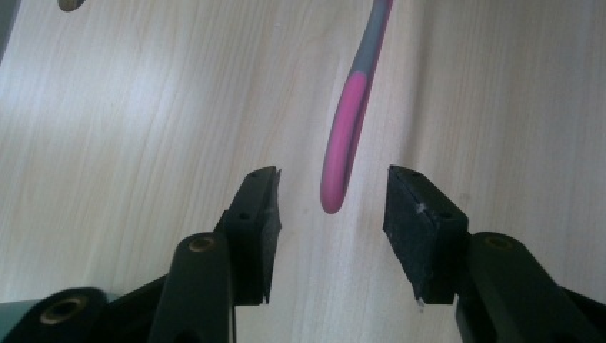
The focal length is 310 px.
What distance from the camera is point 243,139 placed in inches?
8.19

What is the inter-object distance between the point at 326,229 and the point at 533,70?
0.135 meters

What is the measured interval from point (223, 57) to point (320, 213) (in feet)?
0.441

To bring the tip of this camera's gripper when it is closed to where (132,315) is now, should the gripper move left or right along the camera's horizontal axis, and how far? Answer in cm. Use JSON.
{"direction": "left", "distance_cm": 4.4}

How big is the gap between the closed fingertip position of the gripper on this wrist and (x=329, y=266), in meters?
0.077

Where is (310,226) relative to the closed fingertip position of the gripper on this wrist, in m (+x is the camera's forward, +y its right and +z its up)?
(0.069, -0.005, -0.025)

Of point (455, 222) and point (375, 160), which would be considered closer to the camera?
point (455, 222)

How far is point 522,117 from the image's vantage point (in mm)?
154

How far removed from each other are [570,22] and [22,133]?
1.393ft

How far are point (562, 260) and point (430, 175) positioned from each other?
0.068 metres

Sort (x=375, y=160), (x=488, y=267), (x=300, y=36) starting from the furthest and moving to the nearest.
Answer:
(x=300, y=36)
(x=375, y=160)
(x=488, y=267)

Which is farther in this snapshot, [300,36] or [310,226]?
[300,36]

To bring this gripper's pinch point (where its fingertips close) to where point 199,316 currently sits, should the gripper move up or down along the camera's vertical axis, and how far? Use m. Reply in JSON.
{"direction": "down", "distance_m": 0.018}

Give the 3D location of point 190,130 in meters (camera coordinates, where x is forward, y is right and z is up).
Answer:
(0.224, -0.081, 0.030)

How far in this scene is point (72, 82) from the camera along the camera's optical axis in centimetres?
28.0

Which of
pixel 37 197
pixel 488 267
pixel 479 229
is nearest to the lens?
pixel 488 267

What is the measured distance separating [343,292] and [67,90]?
29.6cm

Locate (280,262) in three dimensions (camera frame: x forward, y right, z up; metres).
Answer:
(0.185, -0.013, -0.054)

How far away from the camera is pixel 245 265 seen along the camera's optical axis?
78 mm

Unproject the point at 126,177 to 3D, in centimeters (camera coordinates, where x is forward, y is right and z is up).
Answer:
(23.8, -13.6, -0.5)

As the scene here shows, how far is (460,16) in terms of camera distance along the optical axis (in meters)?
0.173

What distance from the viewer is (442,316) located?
15.3cm

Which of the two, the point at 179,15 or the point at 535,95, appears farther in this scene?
the point at 179,15

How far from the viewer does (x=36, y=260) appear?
25.6cm

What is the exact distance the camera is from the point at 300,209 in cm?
18.6

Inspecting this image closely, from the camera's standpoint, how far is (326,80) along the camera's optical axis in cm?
19.4

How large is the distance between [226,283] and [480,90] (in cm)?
16.2
